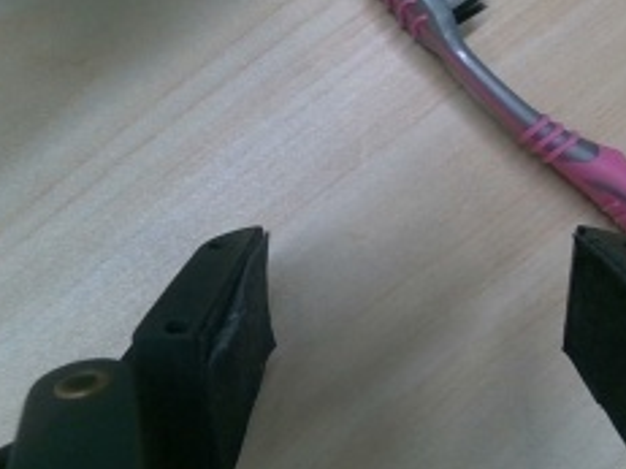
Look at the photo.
1. Find the distance between the toothbrush at (548, 142) and the camera. In millimeters, please. A rough figure will do.
Roughly 123 mm from the viewpoint.
2. dist the point at (573, 36) to the toothbrush at (548, 142) (millimeters)? A rough figure will do.
roughly 33 mm
3. Looking at this photo, is the point at (250, 296) or the point at (98, 145) farther from where the picture was taken?
The point at (98, 145) is further away.
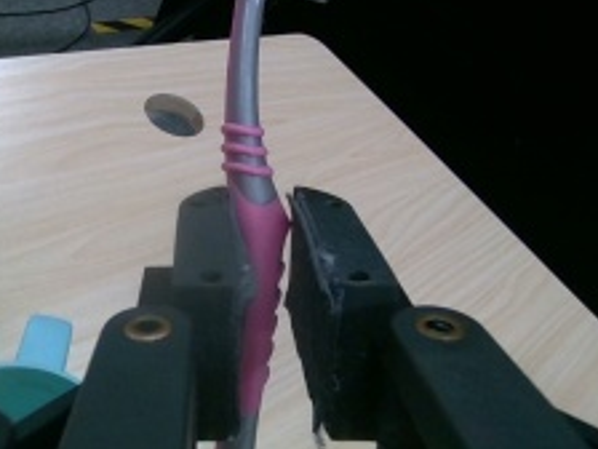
4. Find the distance between the point at (257, 231) and the camera. In millimeters, please. A rough figure will do.
Roughly 97 mm from the viewpoint.
5. dist the point at (46, 386) to the point at (294, 383) (millimeters)? A rough figure will do.
roughly 187 mm
6. Looking at this photo, is the point at (294, 383) or the point at (415, 273) farther from where the picture was taken?
The point at (415, 273) is further away.
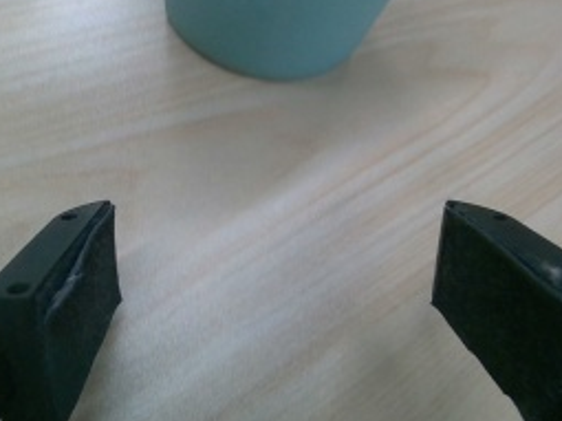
7. Find the distance between the teal plastic cup at (287, 3) and the camera. In millimeters, please. A rough figure will do.
Roughly 124 mm from the viewpoint.
8. dist the point at (181, 104) to the point at (166, 38) (millimeters)? A rough figure will do.
roughly 28 mm
9. Looking at this photo, is the point at (417, 197) or the point at (7, 256) farther from where the picture was taken?
The point at (417, 197) is further away.
